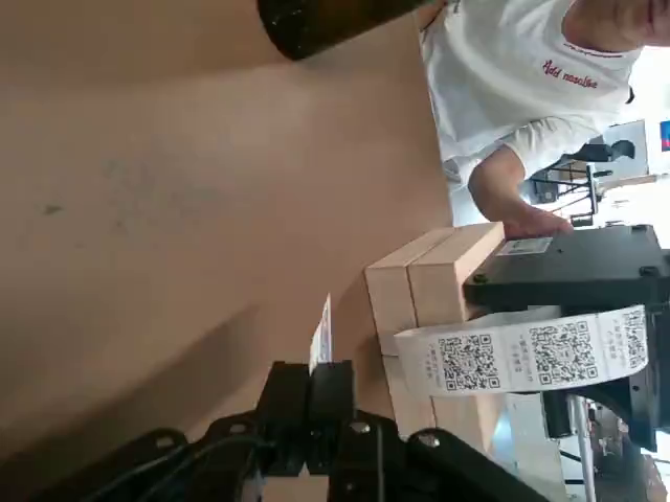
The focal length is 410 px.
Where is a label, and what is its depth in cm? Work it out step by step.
Location: (529, 350)
Endpoints: (402, 363), (646, 338)
Apparent size = √((646 - 402)² + (363 - 338)²) = 245 px
Physical size ≈ 18.9 cm
Depth = focal length × physical size / apparent size = 410 × 18.9 / 245 = 31.6 cm
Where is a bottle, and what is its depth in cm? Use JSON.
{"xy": [304, 26], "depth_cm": 32.7}
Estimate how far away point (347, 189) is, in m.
0.41
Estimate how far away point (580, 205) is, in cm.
528.5
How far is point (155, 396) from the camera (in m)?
0.23
